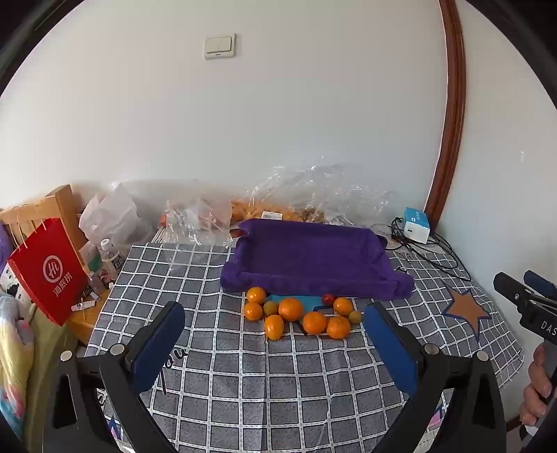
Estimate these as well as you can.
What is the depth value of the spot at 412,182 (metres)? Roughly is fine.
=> 0.65
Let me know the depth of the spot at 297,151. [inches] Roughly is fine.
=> 23
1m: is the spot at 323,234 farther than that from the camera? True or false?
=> False.
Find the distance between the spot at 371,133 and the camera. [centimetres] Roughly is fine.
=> 56
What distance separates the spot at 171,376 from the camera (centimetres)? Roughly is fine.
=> 24
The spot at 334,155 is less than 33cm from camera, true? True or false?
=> False.
